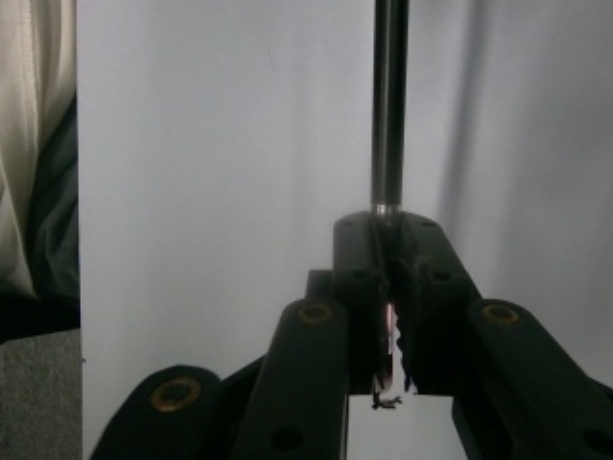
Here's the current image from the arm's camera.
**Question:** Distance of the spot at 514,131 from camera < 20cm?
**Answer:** Yep

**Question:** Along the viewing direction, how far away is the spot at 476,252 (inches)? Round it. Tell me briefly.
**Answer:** The depth of the spot at 476,252 is 7in.

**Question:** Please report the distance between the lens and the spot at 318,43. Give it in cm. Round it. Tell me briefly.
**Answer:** From the viewpoint of this photo, the spot at 318,43 is 17cm away.

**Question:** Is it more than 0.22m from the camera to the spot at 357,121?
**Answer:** Nope

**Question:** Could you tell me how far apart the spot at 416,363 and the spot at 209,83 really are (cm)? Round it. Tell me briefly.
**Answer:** From the spot at 416,363 to the spot at 209,83 it is 15cm.

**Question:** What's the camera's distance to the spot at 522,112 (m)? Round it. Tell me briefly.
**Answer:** The camera is separated from the spot at 522,112 by 0.16m.

